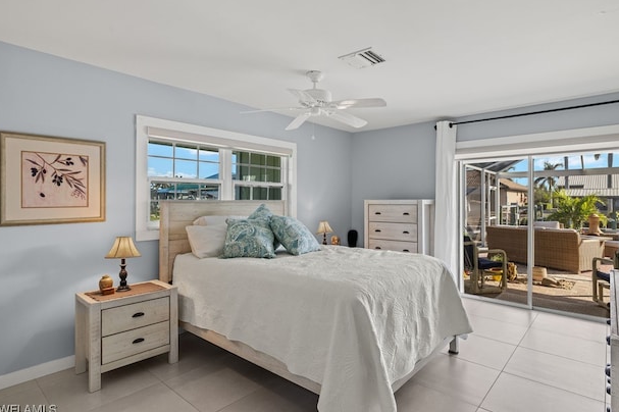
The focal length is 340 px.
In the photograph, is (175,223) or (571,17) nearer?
(571,17)

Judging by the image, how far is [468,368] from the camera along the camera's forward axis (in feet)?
9.11

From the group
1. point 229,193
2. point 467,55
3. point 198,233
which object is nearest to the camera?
point 467,55

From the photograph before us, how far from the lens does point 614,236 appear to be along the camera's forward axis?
3.89 meters

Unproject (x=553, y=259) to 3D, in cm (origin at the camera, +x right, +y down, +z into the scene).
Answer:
(313, 69, 437)

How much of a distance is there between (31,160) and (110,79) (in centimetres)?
97

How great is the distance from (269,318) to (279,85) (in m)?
2.30

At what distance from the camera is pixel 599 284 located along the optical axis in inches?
159

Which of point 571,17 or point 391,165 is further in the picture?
point 391,165

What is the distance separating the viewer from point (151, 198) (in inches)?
136

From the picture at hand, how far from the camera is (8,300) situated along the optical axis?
260 centimetres

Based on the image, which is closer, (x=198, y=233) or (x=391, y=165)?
(x=198, y=233)

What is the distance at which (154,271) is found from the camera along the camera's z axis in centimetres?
341

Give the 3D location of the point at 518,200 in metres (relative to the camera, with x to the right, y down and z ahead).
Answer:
(2.77, -0.07, 4.51)

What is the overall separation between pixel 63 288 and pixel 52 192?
79 centimetres

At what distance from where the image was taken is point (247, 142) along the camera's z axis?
4.22m

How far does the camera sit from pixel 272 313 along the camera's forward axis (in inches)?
90.9

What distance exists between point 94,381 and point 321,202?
11.7ft

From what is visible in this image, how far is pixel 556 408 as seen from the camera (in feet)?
7.30

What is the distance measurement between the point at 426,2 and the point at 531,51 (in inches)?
49.0

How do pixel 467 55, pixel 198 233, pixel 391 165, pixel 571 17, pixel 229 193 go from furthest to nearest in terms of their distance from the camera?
pixel 391 165 > pixel 229 193 > pixel 198 233 > pixel 467 55 > pixel 571 17

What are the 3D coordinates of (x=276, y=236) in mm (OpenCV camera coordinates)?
(-323, 298, 3415)

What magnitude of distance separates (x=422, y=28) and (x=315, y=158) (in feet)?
9.77
